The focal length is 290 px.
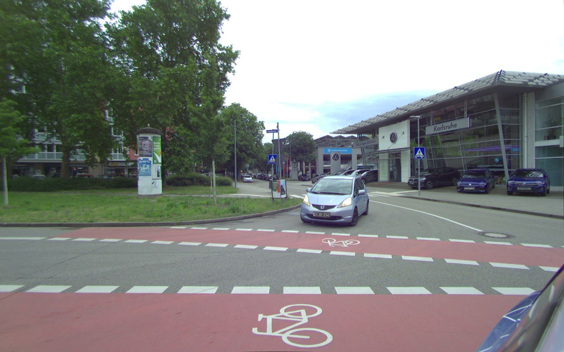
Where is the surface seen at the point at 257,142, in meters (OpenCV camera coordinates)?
(-4.82, -6.63, 66.70)

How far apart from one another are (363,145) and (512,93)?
59.7 ft

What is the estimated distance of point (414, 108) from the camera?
89.8 feet

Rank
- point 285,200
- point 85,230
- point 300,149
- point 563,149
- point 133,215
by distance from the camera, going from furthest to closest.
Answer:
point 300,149 → point 563,149 → point 285,200 → point 133,215 → point 85,230

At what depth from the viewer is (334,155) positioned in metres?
45.9

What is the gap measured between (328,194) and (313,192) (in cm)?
62

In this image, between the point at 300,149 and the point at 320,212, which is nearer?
the point at 320,212

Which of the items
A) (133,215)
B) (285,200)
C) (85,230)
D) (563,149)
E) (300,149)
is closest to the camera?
(85,230)

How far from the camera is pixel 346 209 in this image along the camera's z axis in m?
8.53

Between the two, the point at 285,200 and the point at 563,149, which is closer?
the point at 285,200

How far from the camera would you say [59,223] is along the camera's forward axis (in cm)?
921

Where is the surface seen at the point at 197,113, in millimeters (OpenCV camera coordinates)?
(-3517, -2469, 12747)

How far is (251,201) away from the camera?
14.9 meters

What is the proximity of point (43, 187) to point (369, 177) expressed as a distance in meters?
33.3

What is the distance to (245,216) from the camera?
1061 centimetres

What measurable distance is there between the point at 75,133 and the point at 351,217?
2169 centimetres

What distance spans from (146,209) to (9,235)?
15.4 feet

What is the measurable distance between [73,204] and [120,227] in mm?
8881

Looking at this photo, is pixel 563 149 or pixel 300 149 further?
pixel 300 149

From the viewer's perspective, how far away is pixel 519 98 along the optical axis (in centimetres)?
2179

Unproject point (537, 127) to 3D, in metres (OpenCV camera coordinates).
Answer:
(18.53, -3.13, 20.84)

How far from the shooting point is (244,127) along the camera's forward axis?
6443 centimetres

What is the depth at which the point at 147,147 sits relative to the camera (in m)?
17.5
